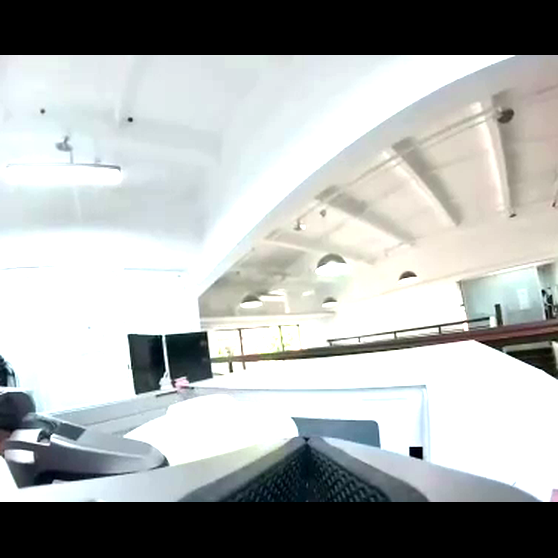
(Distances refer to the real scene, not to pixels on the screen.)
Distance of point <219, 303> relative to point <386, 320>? Approximately 3.81 meters.
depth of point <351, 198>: Looks like 3.79 meters.
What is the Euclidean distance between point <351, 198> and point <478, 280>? The distance is about 3.28 meters.
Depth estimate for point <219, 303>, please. Its depth is about 4.89 meters.
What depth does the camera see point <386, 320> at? The camera is 4.78 meters from point <386, 320>.
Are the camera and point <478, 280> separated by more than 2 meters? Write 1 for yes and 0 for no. 1
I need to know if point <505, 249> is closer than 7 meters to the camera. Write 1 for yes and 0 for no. 1
